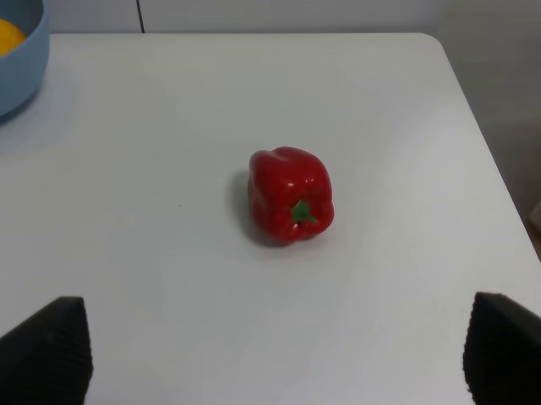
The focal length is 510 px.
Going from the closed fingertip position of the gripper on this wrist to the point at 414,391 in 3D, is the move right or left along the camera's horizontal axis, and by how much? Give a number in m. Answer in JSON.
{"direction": "right", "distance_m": 0.101}

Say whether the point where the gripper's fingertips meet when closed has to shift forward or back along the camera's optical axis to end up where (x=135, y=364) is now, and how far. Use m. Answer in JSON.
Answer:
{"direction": "forward", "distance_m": 0.259}

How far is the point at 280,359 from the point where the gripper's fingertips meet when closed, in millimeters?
280

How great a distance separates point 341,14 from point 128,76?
281mm

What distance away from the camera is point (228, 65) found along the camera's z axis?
2.026ft

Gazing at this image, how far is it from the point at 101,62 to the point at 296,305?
1.258 feet

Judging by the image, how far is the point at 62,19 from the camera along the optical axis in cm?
62.0

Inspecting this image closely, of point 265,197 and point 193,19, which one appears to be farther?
point 193,19

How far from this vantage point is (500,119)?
0.87 meters

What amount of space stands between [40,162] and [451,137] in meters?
0.42

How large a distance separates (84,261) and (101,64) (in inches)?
10.97

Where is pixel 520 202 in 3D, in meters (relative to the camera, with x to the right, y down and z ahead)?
(0.524, -0.008, 1.070)

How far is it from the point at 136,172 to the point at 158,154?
3.1 cm

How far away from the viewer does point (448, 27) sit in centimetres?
69.7

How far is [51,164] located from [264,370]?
0.29 m

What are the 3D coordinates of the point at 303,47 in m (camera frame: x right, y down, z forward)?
(0.044, -0.201, 0.649)

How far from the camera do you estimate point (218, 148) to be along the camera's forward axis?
52.5 cm

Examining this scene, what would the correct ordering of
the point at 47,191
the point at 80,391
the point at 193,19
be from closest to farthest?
the point at 80,391, the point at 47,191, the point at 193,19

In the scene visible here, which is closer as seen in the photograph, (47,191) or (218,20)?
(47,191)

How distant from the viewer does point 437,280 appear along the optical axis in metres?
0.43

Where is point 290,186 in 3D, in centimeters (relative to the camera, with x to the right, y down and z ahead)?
(1.8, -1.6, 42.3)

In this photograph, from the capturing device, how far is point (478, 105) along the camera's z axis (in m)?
0.83

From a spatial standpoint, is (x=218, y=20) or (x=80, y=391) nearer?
(x=80, y=391)

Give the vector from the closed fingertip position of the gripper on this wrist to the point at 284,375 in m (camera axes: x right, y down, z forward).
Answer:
(0.007, 0.095, 0.259)

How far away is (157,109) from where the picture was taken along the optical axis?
1.835ft

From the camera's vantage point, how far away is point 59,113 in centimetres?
54.7

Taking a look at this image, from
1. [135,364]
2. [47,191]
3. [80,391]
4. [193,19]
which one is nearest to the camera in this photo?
[80,391]
